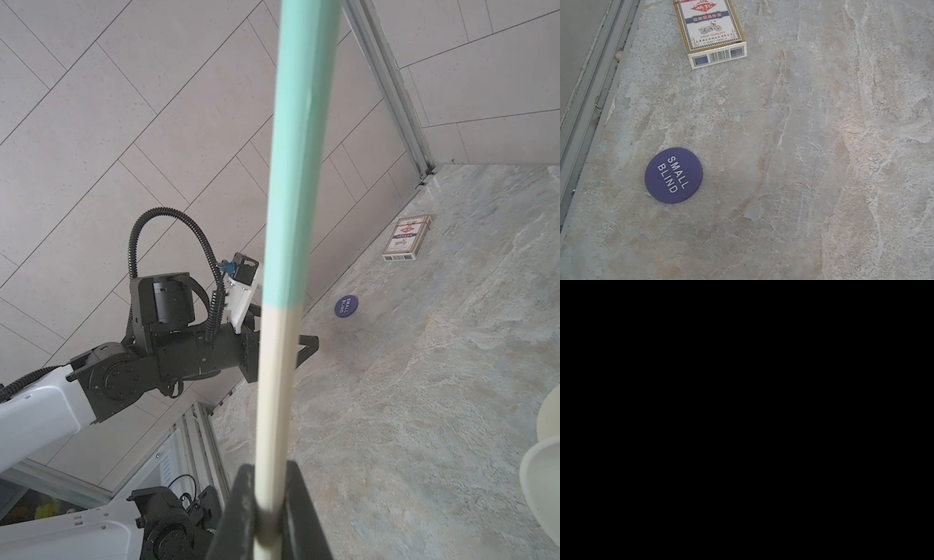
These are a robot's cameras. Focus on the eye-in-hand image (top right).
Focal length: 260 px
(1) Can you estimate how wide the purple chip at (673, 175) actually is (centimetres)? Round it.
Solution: Roughly 5 centimetres
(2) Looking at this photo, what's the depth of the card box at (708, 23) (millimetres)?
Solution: Roughly 268 millimetres
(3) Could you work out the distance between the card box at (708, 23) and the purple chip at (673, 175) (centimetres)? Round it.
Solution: Roughly 15 centimetres
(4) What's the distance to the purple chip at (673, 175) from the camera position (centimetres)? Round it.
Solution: Roughly 22 centimetres
